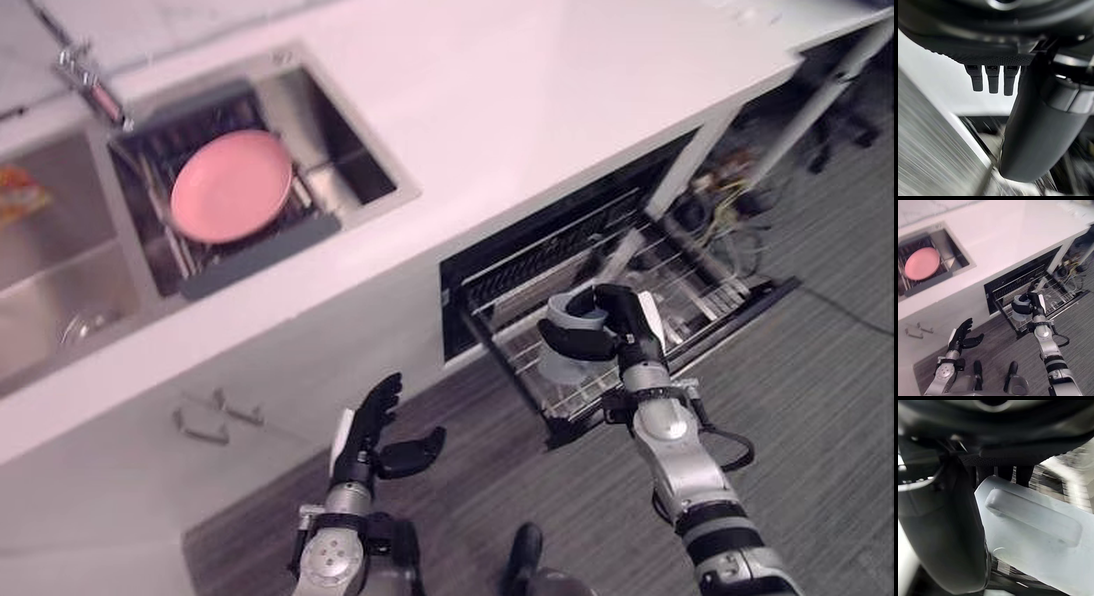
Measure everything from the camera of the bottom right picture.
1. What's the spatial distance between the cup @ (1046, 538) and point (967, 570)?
~0.055 metres
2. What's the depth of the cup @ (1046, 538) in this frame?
~0.085 metres
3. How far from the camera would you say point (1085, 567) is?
~0.078 metres
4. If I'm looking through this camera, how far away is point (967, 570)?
~0.064 metres
